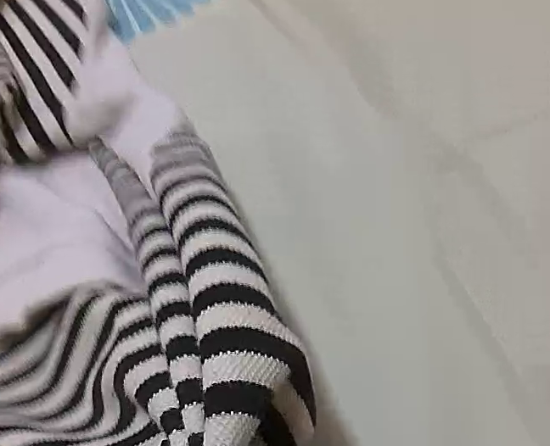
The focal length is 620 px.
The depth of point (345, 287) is 0.253 metres.
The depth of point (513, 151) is 0.293 metres.
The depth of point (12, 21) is 0.395 metres.
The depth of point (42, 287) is 0.263 metres.
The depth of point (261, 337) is 0.141 metres.
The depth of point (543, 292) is 0.242 metres.
